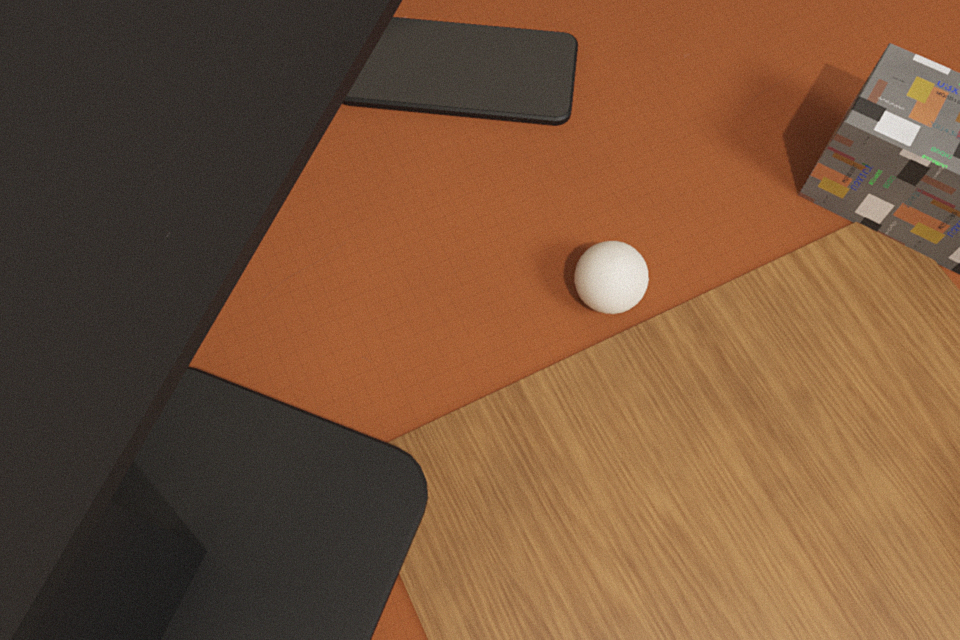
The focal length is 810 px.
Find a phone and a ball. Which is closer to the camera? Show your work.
Phone: at (470, 72), depth ≈ 52.8 cm
Ball: at (611, 277), depth ≈ 43.1 cm
Comparison: 43.1 < 52.8
Answer: ball
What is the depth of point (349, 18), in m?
0.32
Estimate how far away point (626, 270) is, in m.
0.43
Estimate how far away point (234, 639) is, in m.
0.38
